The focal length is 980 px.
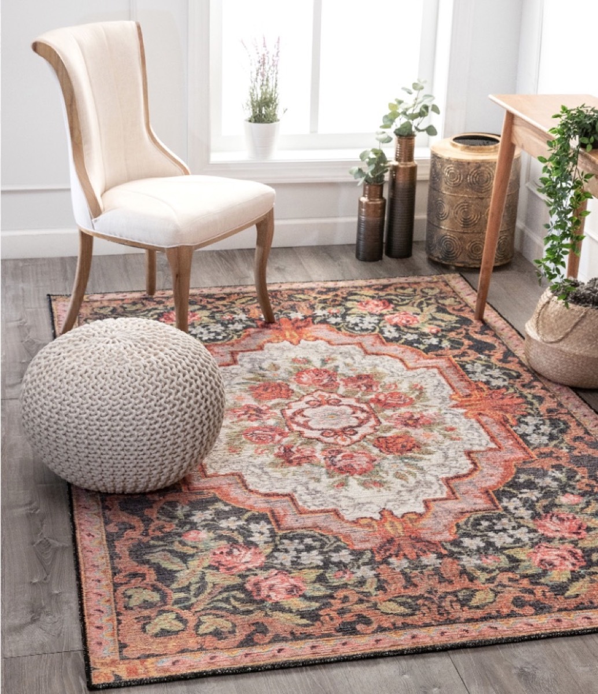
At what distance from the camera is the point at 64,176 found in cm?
392

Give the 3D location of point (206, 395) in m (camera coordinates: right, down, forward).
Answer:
(-0.22, 0.12, 2.36)

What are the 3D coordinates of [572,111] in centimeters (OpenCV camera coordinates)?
(78, -67, 279)

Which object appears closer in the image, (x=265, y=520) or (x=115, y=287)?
(x=265, y=520)

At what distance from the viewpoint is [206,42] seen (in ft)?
12.5

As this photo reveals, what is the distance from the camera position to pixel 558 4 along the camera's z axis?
372 centimetres

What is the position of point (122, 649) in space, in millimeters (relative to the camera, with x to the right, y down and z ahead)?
(-352, 602, 1943)

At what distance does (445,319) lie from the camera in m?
3.51

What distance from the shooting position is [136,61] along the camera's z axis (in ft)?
10.9

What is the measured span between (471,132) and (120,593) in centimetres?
275

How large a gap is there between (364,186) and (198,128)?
0.71 metres

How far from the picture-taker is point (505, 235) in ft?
12.8

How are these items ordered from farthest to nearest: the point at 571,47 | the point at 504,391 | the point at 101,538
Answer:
the point at 571,47
the point at 504,391
the point at 101,538

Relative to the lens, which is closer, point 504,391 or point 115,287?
point 504,391

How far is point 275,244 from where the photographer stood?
13.9 feet

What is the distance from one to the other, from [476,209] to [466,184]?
11cm

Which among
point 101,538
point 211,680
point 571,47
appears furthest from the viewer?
point 571,47

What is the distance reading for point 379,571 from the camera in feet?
7.13

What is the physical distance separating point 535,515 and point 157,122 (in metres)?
2.33

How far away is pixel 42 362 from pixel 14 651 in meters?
0.72

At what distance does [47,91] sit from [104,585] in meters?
2.30

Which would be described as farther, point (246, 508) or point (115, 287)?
point (115, 287)

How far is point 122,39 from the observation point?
3.29m
